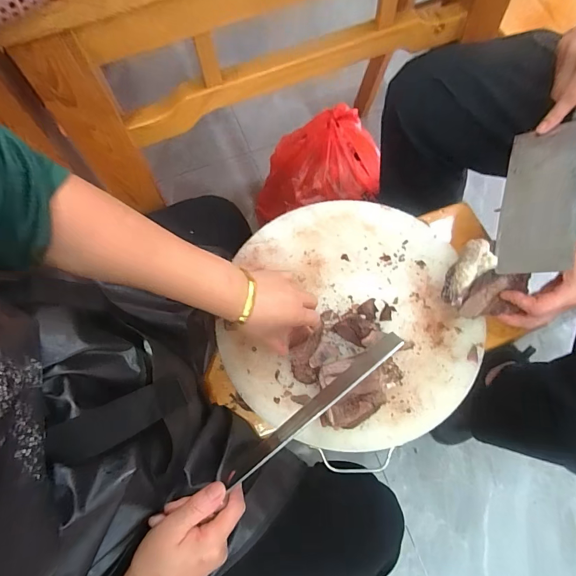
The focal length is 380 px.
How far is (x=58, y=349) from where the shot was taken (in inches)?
11.21

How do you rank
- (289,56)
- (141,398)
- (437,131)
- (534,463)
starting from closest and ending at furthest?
(141,398) → (289,56) → (437,131) → (534,463)

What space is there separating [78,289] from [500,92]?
622 millimetres

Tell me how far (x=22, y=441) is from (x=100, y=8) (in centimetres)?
42.6

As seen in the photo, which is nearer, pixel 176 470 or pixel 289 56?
pixel 176 470

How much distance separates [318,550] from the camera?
422 mm

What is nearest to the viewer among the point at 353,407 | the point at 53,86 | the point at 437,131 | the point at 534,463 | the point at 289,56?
the point at 353,407

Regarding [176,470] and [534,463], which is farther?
[534,463]

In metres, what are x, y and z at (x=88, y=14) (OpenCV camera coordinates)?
(-0.202, -0.271, 0.418)

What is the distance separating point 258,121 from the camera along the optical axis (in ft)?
4.51

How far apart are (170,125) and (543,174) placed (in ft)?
1.61

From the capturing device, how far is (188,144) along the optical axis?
1.30 metres

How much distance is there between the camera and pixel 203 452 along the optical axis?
0.41 metres

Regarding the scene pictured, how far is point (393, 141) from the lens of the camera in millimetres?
684

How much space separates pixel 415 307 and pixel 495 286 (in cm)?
10.2

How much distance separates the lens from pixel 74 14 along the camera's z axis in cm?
41.4

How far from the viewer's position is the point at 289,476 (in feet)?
1.34

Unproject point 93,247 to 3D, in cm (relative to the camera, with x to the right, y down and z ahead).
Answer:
(-15.8, -3.0, 31.1)

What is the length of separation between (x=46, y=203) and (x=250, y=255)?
12.06 inches

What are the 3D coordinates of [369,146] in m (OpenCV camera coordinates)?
(0.204, -0.344, 0.992)

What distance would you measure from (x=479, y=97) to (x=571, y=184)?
224mm

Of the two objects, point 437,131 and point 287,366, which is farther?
point 437,131

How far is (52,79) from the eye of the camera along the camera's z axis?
0.46 m
